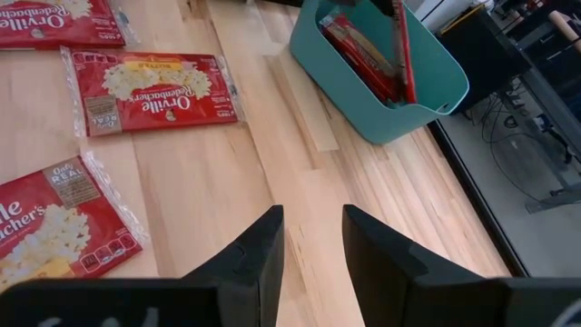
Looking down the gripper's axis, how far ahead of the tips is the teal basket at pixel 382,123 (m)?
0.328 m
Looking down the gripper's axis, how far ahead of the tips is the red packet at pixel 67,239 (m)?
0.102 m
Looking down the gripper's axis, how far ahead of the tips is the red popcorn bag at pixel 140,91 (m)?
0.230 m
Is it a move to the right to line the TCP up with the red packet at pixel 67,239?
No
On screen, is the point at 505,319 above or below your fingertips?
Below
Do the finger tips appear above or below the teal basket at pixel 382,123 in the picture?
Below
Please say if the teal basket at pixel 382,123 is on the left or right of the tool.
Right
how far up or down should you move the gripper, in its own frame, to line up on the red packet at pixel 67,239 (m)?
0.082 m down
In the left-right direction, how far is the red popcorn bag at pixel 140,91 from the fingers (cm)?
17.2 cm left
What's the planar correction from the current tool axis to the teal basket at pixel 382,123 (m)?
0.127 m right, 0.037 m down
